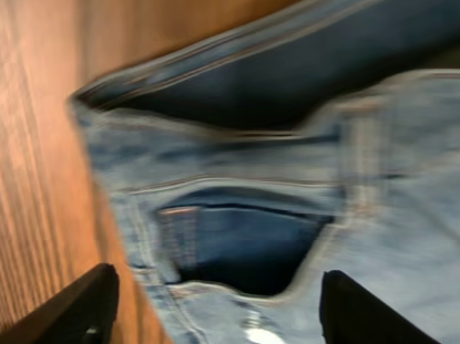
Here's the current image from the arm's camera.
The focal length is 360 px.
Given the gripper's current pointing direction, how far ahead of the fingertips is the jeans at column 303, row 156 (inches)? Number only.
2
In this wrist-cam shot, is the jeans at column 303, row 156 on the left or the right side of the fingers?
right
